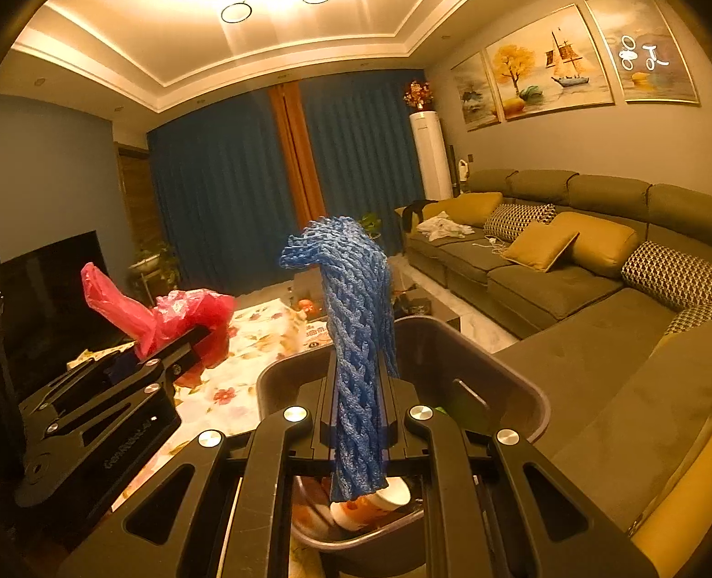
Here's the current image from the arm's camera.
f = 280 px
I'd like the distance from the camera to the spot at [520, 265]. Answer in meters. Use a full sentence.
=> The estimated depth of the spot at [520, 265] from the camera is 1.36 m.
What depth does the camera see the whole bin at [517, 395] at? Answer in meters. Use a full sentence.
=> In this image, the depth of the whole bin at [517, 395] is roughly 0.21 m.
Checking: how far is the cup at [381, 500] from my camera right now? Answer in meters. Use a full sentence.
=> The camera is separated from the cup at [381, 500] by 0.18 m.
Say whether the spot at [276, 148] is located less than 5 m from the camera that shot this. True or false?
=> True
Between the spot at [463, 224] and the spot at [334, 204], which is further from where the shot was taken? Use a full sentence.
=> Of the spot at [334, 204] and the spot at [463, 224], the more distant from the viewpoint is the spot at [334, 204].
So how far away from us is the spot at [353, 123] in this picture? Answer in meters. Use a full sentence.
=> The camera is separated from the spot at [353, 123] by 2.86 m.
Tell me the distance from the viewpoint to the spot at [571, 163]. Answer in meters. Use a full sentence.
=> Looking through the camera, the spot at [571, 163] is about 1.42 m away.
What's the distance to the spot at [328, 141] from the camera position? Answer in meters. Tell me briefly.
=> The spot at [328, 141] is at a depth of 2.87 m.
